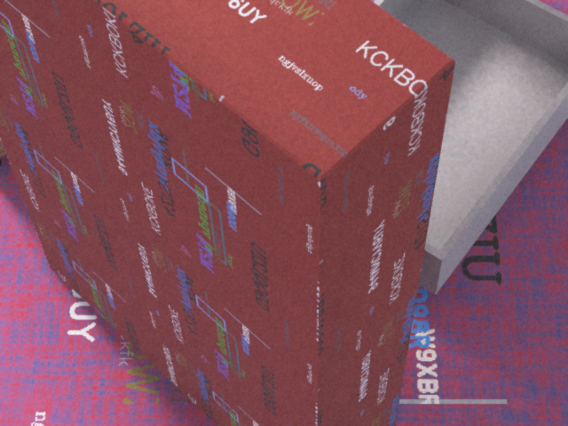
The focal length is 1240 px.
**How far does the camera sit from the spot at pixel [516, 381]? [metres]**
0.617 m

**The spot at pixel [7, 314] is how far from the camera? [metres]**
0.641 m

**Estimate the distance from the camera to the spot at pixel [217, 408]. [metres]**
0.583 m

